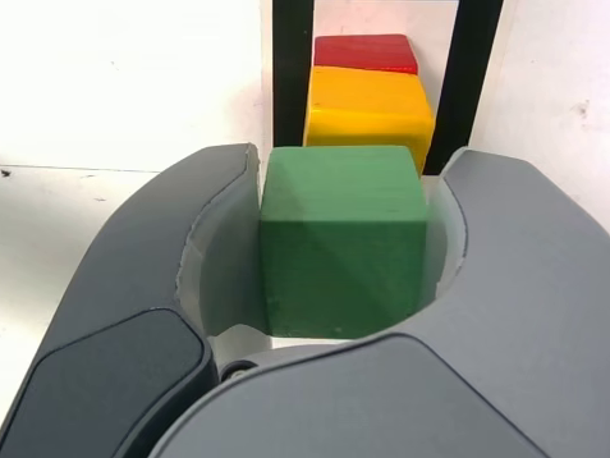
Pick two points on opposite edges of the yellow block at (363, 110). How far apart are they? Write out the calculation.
Actual span ≈ 4.1 cm
Opposite edges: (309, 98), (432, 127)
Span in the image = sqrt((432 - 309)^2 + (127 - 98)^2) = 126 px
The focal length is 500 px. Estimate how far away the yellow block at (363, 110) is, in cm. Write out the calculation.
Distance = focal length * actual span / span in the image = 500 * 4.1 / 126 = 16.3 cm
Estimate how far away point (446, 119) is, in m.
0.242
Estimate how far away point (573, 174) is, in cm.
25.1
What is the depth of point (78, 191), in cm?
28.9
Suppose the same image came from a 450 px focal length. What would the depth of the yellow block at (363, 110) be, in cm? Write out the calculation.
Distance = focal length * actual span / span in the image = 450 * 4.1 / 126 = 14.6 cm
